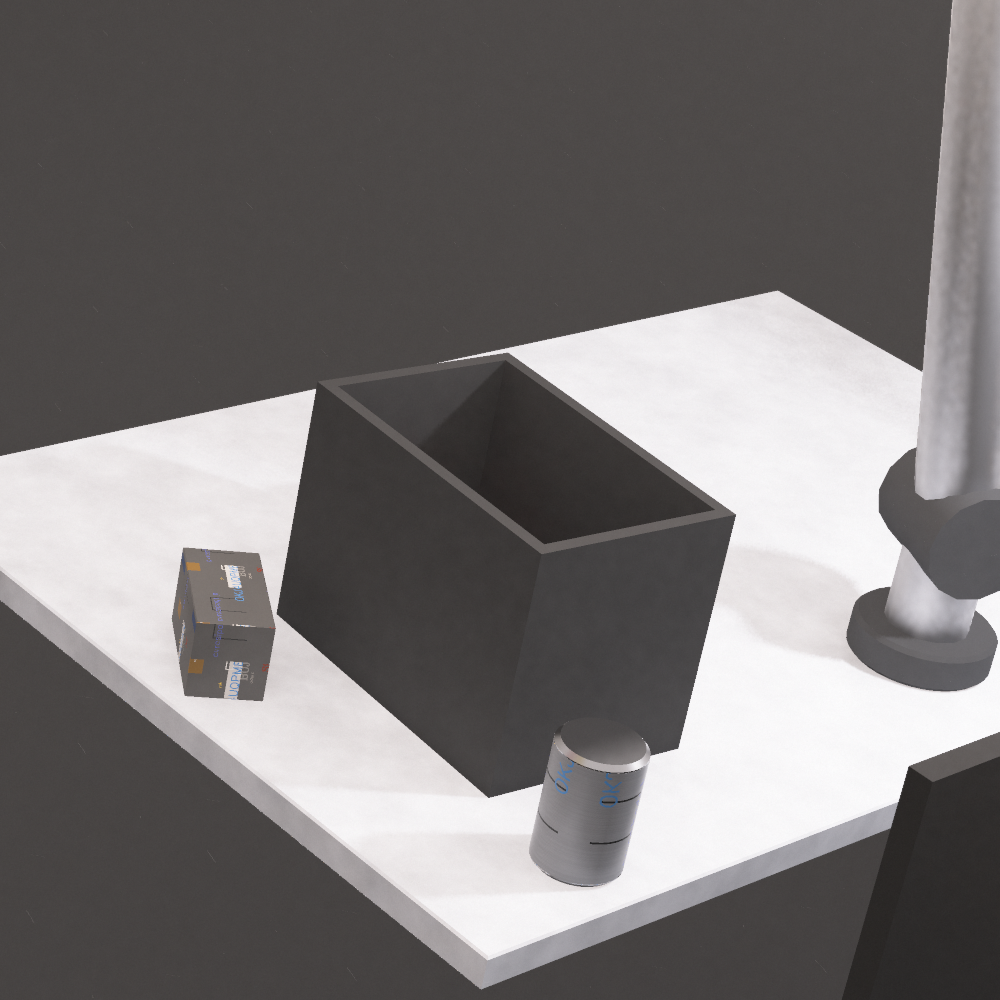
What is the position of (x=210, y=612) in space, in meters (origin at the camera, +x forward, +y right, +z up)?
(2.547, -0.230, -0.089)

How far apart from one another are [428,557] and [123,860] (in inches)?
46.06

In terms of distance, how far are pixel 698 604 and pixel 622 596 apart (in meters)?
0.090

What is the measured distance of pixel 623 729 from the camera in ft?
7.951

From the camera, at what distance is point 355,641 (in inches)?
103.21

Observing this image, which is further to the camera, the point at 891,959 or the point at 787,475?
the point at 787,475

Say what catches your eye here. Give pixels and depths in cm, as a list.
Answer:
- box [223, 624]: 253.6 cm

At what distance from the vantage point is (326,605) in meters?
2.647

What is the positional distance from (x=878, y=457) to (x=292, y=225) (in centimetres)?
224.5

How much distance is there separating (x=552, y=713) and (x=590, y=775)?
0.468 ft

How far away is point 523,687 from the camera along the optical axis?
2473 mm

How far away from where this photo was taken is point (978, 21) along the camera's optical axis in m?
2.529

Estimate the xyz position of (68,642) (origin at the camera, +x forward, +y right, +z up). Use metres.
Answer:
(2.636, -0.355, -0.117)

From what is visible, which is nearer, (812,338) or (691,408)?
(691,408)

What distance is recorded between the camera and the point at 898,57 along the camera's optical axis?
672.4 cm

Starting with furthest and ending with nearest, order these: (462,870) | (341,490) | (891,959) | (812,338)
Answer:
(812,338)
(341,490)
(462,870)
(891,959)

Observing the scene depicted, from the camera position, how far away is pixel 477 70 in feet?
20.201

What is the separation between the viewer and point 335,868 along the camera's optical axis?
7.972ft
